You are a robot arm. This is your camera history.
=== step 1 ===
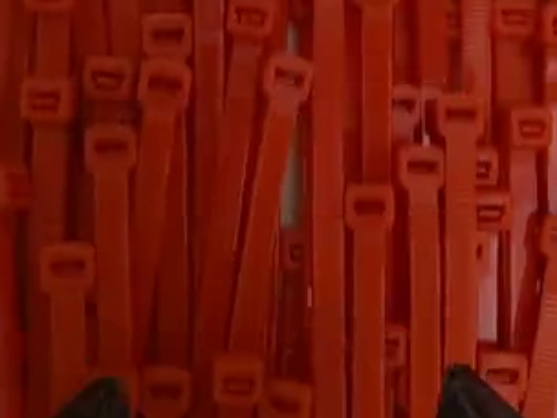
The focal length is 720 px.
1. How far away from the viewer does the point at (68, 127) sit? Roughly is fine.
~13 centimeters
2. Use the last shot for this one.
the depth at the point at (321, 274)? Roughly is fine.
~14 centimeters
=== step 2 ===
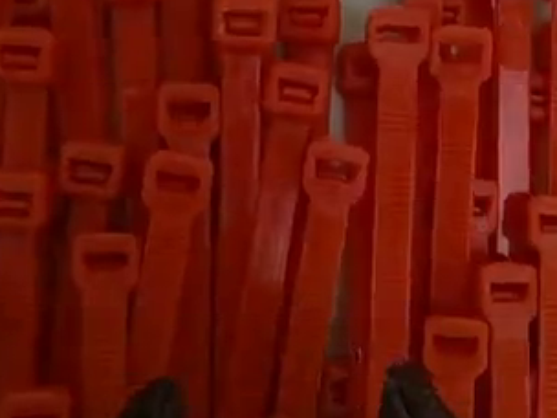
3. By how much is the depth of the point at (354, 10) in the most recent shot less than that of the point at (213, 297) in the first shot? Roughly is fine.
2 centimeters
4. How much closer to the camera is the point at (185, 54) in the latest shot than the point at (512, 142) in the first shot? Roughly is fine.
3 centimeters
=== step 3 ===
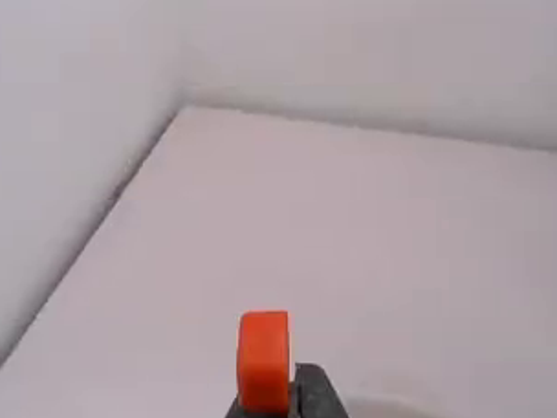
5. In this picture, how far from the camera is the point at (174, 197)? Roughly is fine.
~84 centimeters
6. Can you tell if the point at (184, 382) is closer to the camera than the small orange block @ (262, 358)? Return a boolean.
false
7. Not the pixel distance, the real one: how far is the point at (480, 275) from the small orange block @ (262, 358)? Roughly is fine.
~70 centimeters
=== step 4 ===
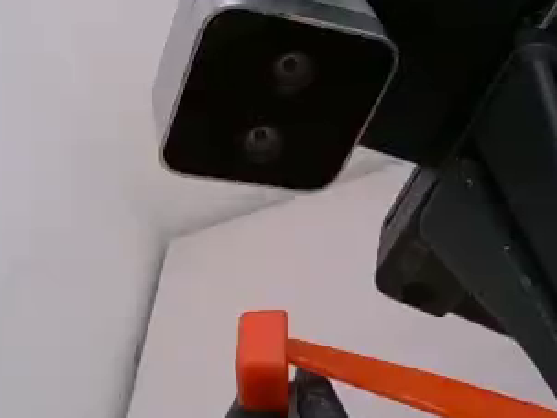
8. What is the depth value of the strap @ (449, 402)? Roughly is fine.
~9 centimeters
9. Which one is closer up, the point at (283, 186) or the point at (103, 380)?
the point at (283, 186)
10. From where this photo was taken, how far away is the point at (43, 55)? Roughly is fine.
~87 centimeters
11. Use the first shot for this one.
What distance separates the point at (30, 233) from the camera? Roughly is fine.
~13 centimeters
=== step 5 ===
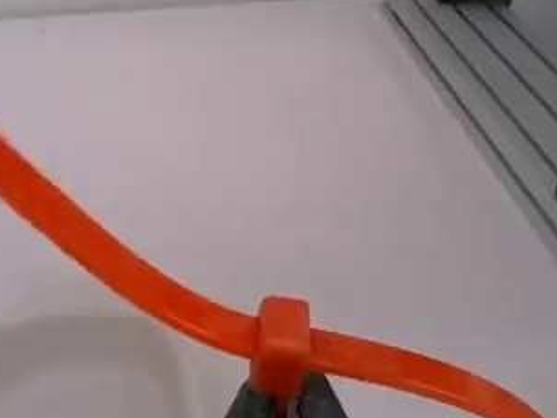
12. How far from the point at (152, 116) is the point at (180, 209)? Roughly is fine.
~14 centimeters
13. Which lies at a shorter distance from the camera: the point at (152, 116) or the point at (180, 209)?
the point at (180, 209)
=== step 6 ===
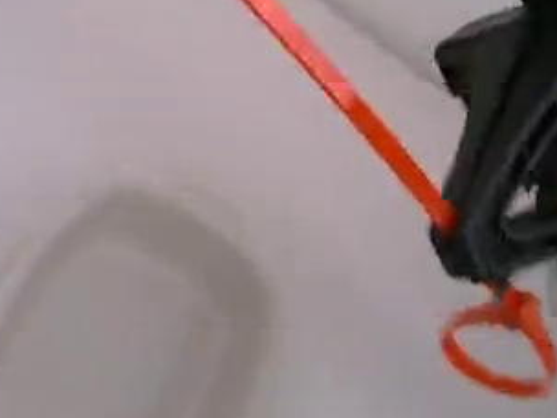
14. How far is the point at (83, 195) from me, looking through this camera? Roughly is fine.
~42 centimeters
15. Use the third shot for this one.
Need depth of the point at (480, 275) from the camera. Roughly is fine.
~75 centimeters
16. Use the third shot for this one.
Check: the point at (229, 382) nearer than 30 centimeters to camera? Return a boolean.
false
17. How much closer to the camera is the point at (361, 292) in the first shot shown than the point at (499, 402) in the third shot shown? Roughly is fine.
47 centimeters
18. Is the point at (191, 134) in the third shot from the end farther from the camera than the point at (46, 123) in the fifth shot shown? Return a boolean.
false
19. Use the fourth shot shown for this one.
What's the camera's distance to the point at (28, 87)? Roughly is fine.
~81 centimeters
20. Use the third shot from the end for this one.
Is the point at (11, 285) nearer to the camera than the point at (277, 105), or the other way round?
the point at (277, 105)
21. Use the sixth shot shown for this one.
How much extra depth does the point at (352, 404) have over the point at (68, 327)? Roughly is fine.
~9 centimeters
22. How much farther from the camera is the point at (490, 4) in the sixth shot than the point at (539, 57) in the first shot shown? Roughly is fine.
70 centimeters
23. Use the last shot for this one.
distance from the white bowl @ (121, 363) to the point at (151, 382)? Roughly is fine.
~2 centimeters
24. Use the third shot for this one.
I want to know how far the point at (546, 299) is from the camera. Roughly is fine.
~72 centimeters
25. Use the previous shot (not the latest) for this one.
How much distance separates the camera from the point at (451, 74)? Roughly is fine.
~70 centimeters
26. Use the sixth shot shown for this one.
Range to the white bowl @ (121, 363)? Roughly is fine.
~41 centimeters
